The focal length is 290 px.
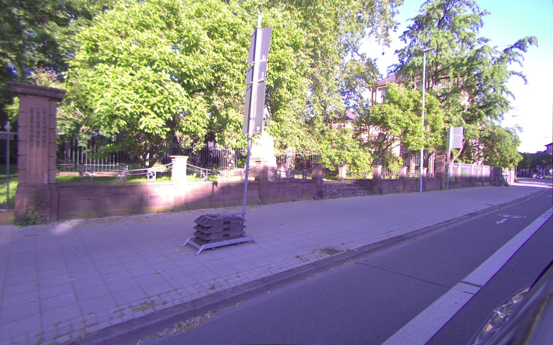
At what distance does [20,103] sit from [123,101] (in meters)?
1.88

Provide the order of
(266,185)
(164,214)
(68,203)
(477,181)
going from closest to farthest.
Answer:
(68,203), (164,214), (266,185), (477,181)

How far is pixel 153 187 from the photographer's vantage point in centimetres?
747

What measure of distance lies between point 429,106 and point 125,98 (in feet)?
60.3

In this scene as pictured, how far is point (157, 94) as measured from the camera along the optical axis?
234 inches

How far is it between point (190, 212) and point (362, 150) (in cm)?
1423

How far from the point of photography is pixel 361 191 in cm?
1452

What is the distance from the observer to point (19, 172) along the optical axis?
566 centimetres

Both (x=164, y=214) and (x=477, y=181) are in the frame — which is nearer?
(x=164, y=214)

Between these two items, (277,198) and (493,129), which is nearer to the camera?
(277,198)

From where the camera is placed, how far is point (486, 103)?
24689 mm

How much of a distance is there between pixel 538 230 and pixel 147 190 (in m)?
10.1

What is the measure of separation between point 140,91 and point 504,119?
3826 centimetres

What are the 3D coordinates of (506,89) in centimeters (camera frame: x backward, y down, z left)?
(-2631, -703, -2148)

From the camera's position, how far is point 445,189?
66.7 feet

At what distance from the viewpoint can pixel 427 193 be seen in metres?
16.0

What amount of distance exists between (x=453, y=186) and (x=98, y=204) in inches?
941

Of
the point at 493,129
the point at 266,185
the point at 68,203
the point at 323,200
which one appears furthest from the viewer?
the point at 493,129

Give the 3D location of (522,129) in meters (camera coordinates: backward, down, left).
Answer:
(-31.03, -4.16, -27.06)

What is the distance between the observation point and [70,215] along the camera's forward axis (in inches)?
249

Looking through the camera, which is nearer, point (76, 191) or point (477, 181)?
point (76, 191)

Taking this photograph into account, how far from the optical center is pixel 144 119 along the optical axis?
5.92m

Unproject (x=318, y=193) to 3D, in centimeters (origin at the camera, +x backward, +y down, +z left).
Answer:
(-1174, 96, -189)
